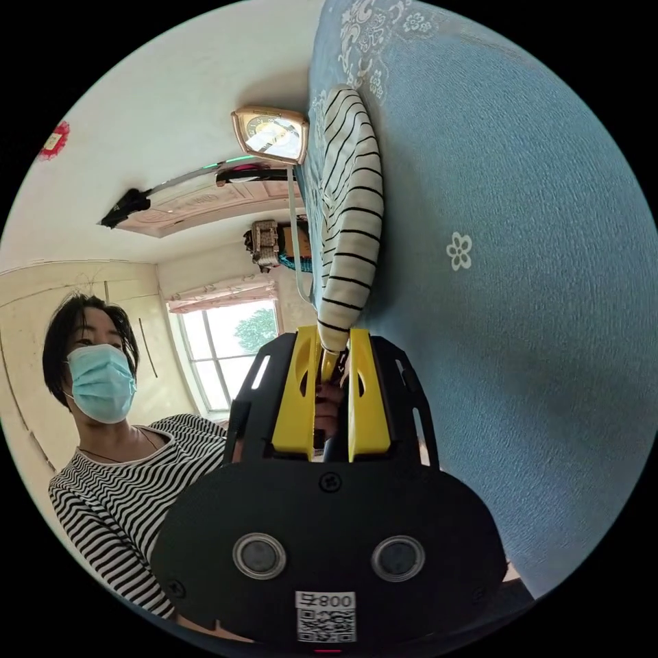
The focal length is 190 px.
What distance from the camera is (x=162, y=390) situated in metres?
2.77

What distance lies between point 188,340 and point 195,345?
0.19m

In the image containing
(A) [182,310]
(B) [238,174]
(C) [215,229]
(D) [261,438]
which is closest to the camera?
(D) [261,438]

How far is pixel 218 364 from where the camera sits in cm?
362.4

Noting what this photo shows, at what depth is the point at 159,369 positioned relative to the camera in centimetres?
277.0

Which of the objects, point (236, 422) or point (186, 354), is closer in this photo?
point (236, 422)

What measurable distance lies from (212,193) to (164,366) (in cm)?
337.7

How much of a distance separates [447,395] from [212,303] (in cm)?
374.4

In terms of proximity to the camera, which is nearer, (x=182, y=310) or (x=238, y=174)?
(x=238, y=174)

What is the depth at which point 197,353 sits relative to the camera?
3505 millimetres

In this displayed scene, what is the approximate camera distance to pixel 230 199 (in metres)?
1.46

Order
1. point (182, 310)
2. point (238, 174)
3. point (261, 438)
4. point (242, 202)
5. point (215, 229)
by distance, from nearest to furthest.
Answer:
point (261, 438), point (238, 174), point (242, 202), point (215, 229), point (182, 310)

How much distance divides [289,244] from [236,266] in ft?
3.95

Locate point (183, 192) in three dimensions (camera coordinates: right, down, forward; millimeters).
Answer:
(-1162, -1137, 989)

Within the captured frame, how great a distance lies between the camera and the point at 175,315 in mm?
3193

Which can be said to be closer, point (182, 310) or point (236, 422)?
point (236, 422)

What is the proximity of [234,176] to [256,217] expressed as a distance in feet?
3.67

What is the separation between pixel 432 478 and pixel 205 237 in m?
3.19

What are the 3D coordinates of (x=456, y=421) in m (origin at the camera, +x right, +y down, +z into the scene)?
(0.076, 0.051, 0.095)

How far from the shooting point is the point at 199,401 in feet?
12.33

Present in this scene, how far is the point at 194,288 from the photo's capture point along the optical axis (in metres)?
2.92

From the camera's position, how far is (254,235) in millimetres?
2117

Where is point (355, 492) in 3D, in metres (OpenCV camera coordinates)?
(0.007, 0.043, 0.042)
